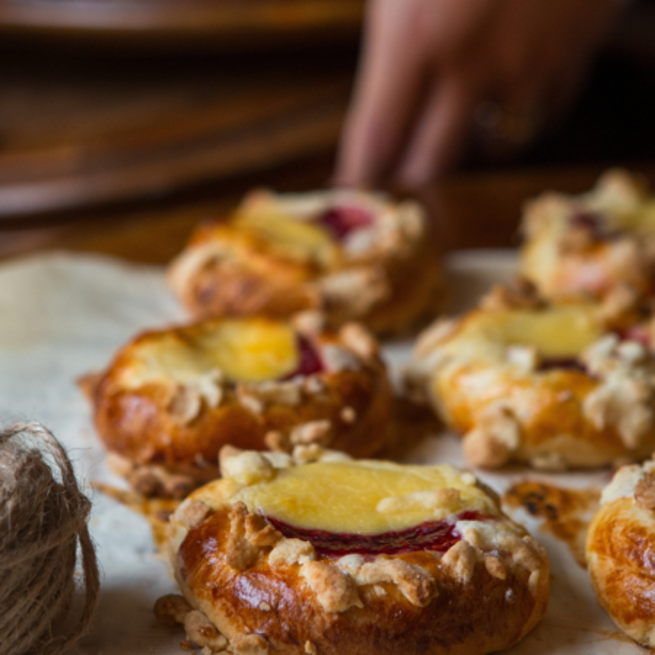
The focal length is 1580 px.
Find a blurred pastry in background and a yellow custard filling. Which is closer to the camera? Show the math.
Blurred pastry in background: pixel (565, 381), depth ≈ 42.7 cm
Yellow custard filling: pixel (365, 496), depth ≈ 37.1 cm
Comparison: 37.1 < 42.7
Answer: yellow custard filling
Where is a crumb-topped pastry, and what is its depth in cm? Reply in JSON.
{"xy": [352, 566], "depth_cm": 34.9}
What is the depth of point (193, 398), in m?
0.412
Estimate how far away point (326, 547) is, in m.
0.357
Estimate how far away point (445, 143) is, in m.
0.602
